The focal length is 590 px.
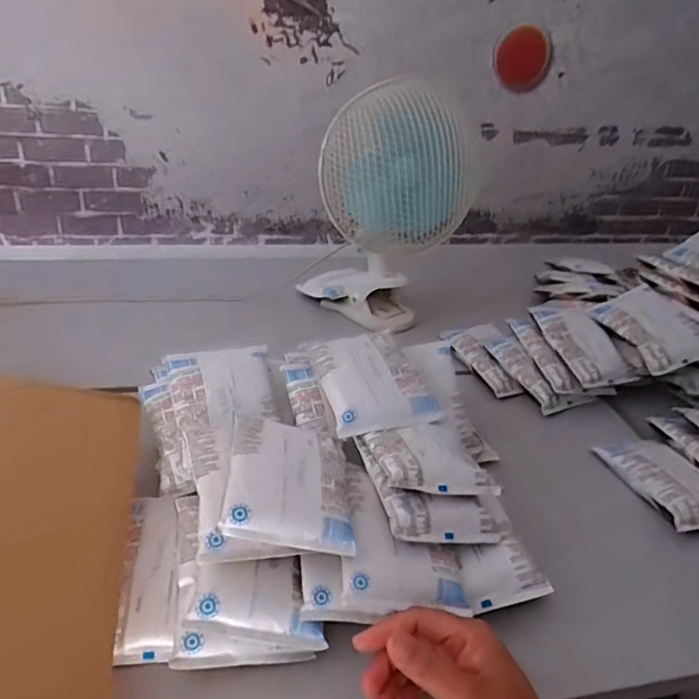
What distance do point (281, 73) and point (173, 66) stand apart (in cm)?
19.7

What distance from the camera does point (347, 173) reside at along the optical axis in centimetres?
72.2

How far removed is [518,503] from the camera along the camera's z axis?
0.759m

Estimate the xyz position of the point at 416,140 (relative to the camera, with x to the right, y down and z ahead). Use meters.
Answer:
(0.082, -0.257, 0.722)

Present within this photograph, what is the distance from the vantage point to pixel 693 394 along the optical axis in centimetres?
71.5

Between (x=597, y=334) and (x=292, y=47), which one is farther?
(x=292, y=47)

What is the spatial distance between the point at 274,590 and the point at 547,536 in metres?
0.444

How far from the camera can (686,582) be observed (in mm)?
611

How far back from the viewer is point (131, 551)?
0.455 meters

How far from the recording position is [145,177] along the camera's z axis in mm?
1148

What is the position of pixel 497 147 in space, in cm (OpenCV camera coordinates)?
(32.7, -44.5, 129.5)

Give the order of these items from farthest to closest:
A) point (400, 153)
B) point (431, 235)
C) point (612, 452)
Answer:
point (431, 235)
point (400, 153)
point (612, 452)

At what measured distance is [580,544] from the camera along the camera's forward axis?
0.706 metres

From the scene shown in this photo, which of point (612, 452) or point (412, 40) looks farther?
point (412, 40)

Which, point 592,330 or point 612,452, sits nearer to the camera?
point 612,452

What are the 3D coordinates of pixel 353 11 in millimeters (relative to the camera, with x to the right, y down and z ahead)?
(7, -615, 1068)

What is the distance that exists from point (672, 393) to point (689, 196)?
39.56 inches

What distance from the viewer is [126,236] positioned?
1.200 metres

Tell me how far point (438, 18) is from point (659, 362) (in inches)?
31.90

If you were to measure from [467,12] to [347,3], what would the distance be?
0.787 ft

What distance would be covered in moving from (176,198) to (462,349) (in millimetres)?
711

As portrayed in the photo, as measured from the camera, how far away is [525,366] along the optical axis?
73.0 cm

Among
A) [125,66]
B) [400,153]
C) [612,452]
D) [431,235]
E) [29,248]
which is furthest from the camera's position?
[29,248]
